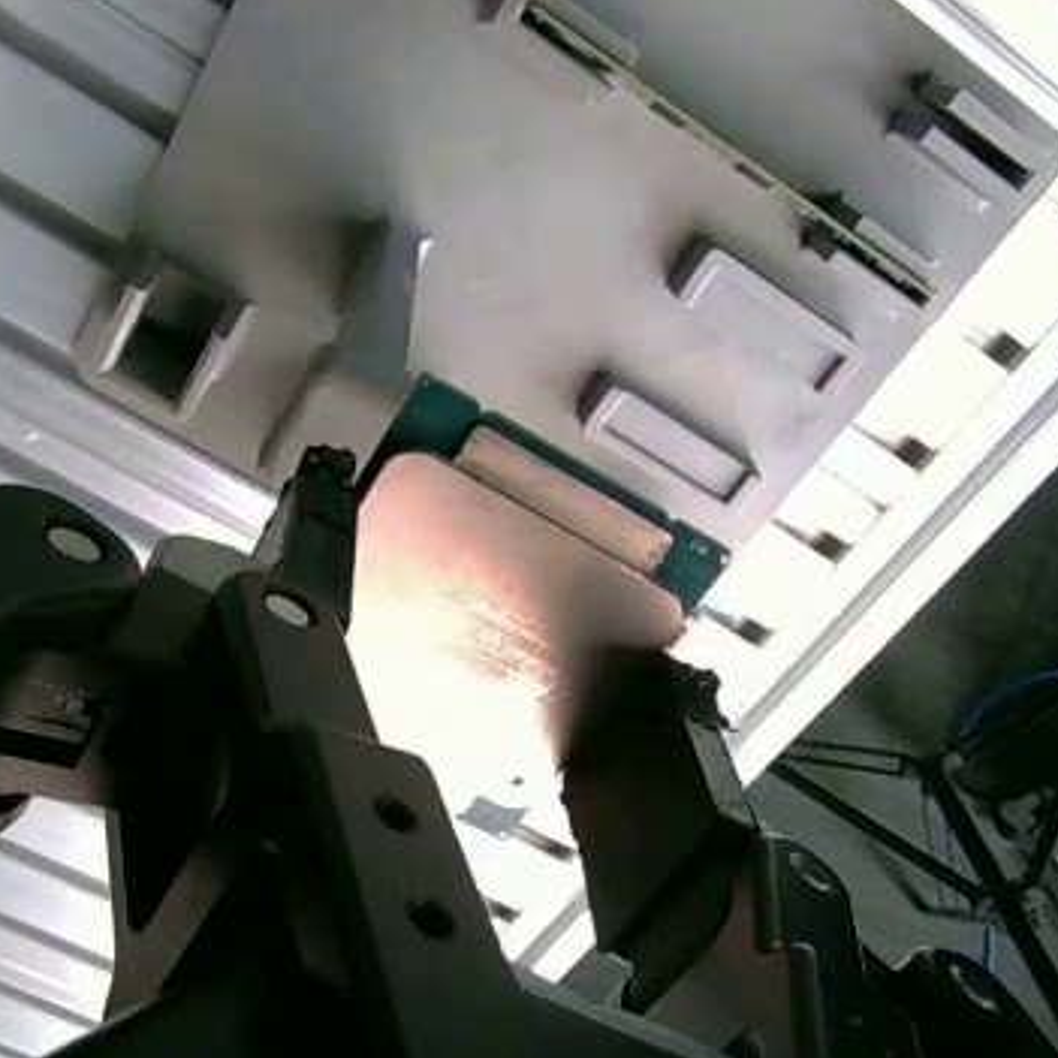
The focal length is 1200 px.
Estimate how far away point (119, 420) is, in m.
0.387
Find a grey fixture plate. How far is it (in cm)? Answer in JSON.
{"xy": [354, 107], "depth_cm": 32.9}
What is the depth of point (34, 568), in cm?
9.9
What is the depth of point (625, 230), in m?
0.344
